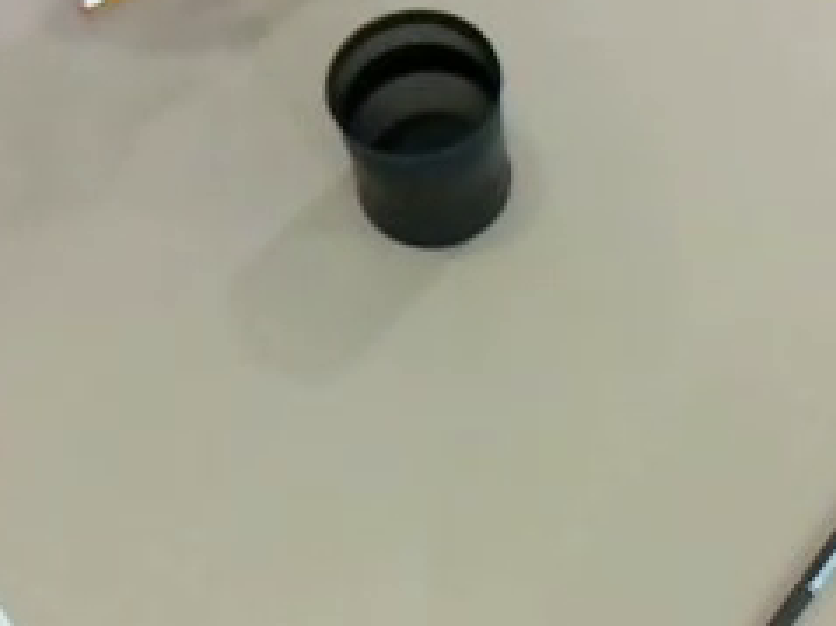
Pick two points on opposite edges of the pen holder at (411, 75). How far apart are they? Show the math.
True span ≈ 11.8 cm
Edge pixels: (407, 11), (428, 245)
Span in pixels = sqrt((428 - 407)^2 + (245 - 11)^2) = 235 px
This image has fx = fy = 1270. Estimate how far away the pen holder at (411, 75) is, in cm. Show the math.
Depth = focal length * true span / span in pixels = 1270 * 11.8 / 235 = 63.8 cm
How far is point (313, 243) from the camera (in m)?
0.664
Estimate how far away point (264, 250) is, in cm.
66.7
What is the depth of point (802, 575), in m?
0.580
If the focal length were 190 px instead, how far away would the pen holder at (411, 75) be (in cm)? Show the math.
Depth = focal length * true span / span in pixels = 190 * 11.8 / 235 = 9.5 cm
